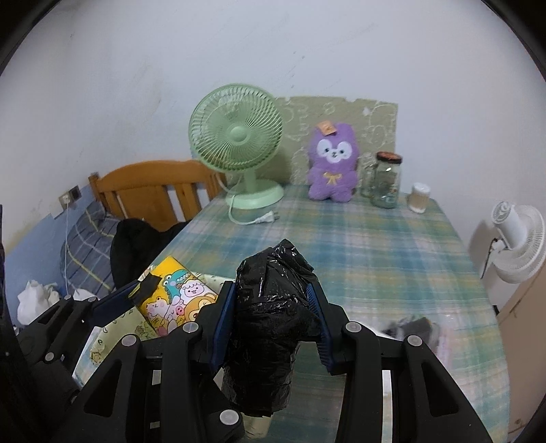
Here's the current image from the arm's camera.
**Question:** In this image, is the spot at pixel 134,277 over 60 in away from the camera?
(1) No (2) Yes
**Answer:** 1

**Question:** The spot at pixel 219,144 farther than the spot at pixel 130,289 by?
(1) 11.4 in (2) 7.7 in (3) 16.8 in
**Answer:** 1

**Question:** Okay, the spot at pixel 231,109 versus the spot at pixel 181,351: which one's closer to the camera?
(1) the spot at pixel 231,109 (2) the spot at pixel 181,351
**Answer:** 2

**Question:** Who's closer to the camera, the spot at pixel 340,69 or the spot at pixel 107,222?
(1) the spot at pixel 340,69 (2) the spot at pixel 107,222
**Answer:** 1

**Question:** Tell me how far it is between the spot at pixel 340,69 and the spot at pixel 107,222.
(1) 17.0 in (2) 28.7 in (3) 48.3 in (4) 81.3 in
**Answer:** 3

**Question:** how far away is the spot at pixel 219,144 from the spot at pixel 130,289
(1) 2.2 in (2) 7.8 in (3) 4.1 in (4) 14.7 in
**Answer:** 4

